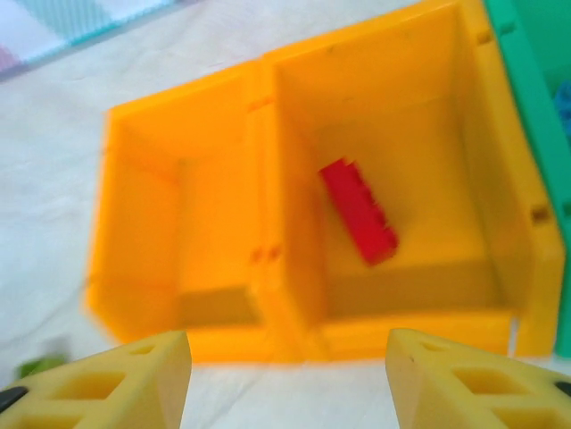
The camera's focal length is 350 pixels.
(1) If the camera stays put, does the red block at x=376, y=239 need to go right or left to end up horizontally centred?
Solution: left
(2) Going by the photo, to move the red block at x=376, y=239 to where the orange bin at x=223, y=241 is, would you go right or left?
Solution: left
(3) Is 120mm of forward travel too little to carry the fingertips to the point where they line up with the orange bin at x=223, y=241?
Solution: Yep.
